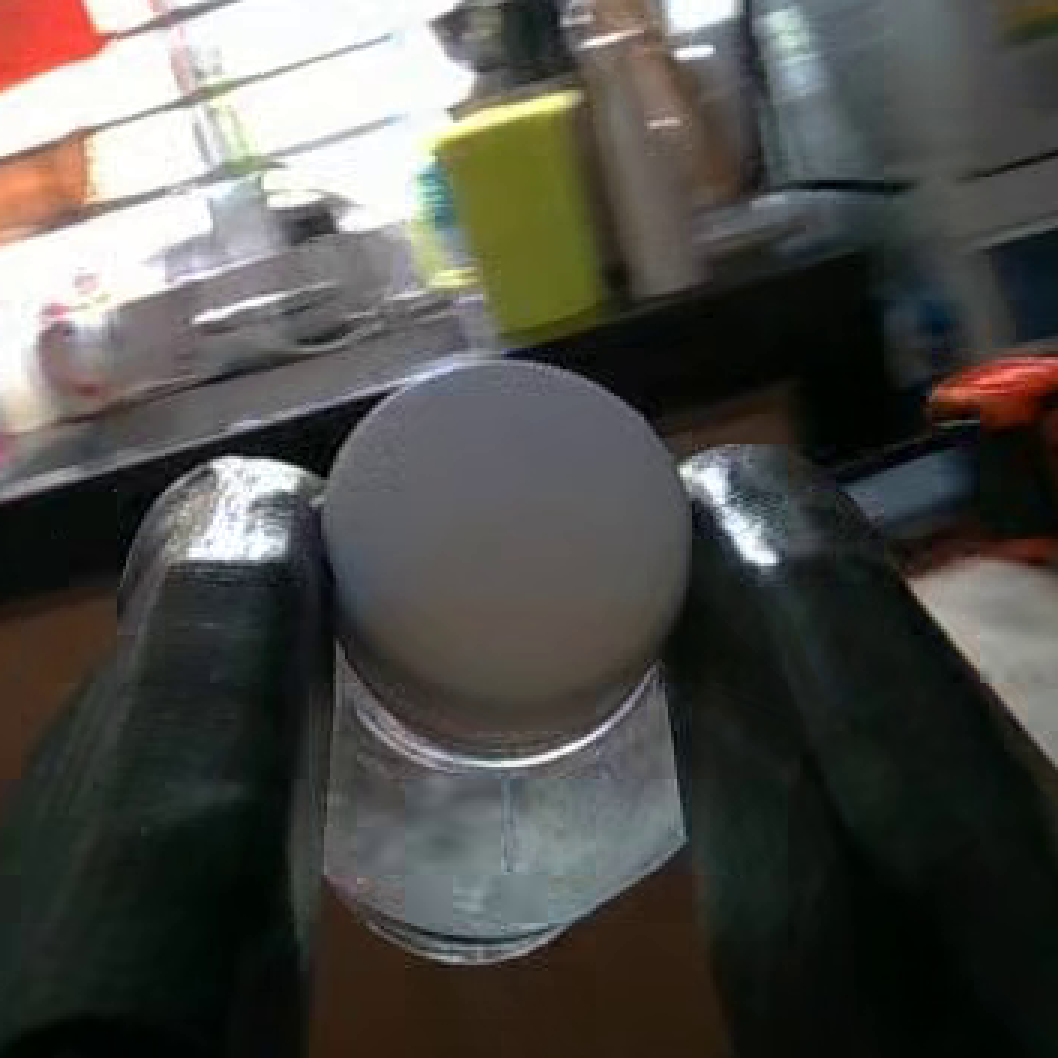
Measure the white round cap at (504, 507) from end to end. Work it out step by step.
True size: about 2.8 cm
Endpoints: (486, 362), (534, 743)
Apparent size = sqrt((534 - 486)^2 + (743 - 362)^2) = 384 px
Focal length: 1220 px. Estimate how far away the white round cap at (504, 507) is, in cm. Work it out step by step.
Distance = focal length * true size / apparent size = 1220 * 2.8 / 384 = 8.9 cm
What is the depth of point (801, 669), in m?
0.071
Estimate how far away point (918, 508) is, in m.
0.662
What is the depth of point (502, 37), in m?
1.300
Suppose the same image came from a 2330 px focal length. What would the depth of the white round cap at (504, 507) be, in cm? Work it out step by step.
Distance = focal length * true size / apparent size = 2330 * 2.8 / 384 = 17.0 cm
